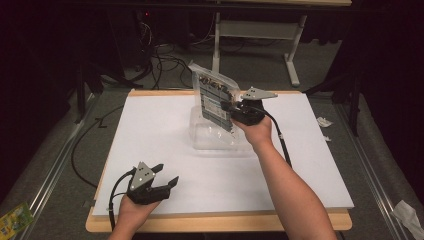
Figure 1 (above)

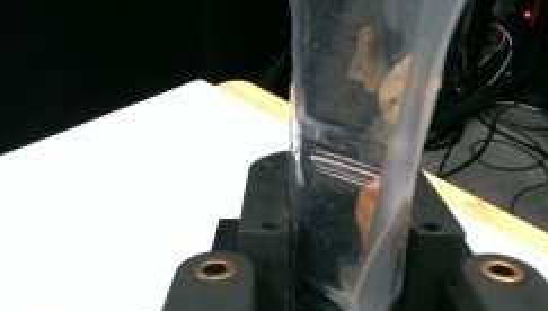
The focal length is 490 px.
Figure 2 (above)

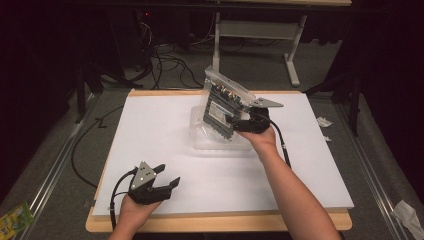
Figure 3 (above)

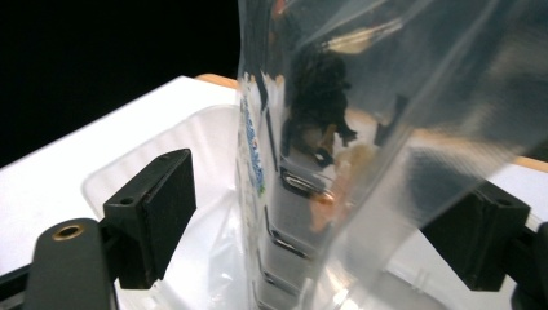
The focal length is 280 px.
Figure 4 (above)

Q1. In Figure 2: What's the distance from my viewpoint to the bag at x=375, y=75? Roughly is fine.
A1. 7 cm.

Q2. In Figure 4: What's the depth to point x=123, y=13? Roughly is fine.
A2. 94 cm.

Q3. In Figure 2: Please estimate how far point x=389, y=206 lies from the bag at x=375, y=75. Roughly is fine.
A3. 2 cm.

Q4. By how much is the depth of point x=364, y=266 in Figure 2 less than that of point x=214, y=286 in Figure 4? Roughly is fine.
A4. 14 cm.

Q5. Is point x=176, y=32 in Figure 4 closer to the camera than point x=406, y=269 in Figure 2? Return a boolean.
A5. False

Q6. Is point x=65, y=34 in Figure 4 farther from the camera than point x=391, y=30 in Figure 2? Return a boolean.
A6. True

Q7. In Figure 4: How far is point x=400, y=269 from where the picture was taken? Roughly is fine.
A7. 20 cm.

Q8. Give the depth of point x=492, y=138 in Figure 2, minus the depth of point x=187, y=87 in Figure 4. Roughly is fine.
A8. 116 cm.

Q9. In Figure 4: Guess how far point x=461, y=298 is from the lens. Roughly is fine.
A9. 18 cm.

